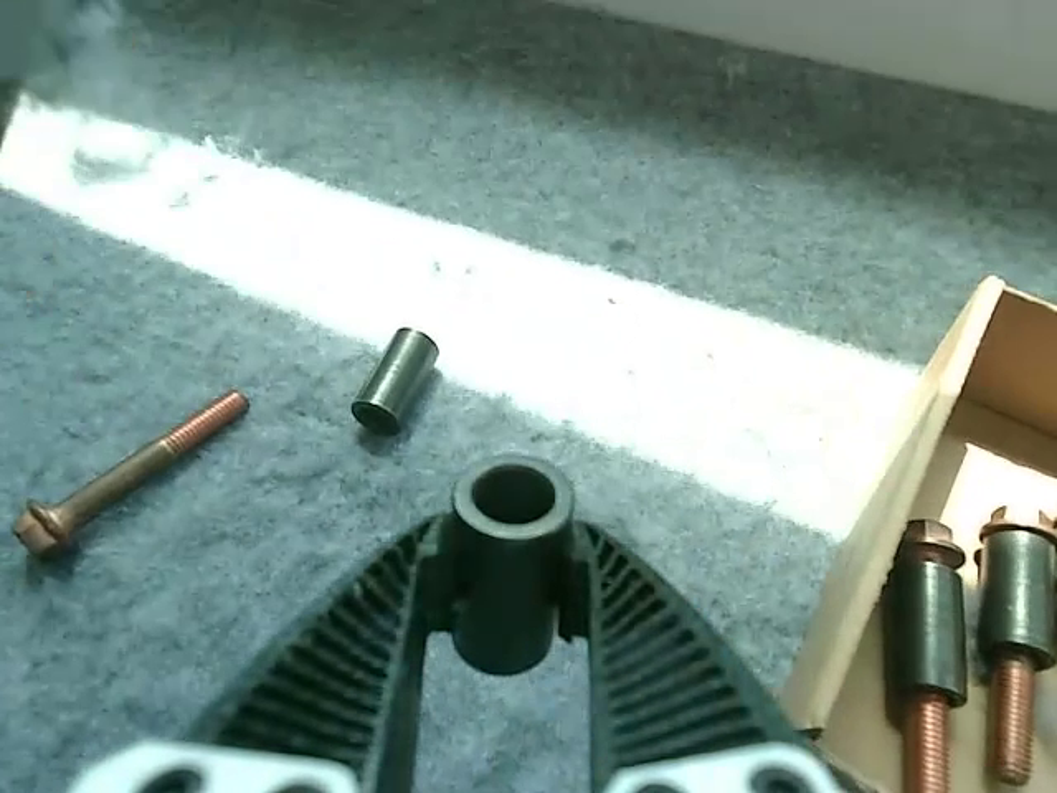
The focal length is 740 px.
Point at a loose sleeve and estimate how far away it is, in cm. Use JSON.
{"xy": [393, 380], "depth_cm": 24.6}
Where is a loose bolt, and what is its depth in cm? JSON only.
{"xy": [131, 471], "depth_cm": 23.2}
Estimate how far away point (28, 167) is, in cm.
33.3
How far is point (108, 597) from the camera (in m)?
0.216
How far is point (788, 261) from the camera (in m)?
0.302
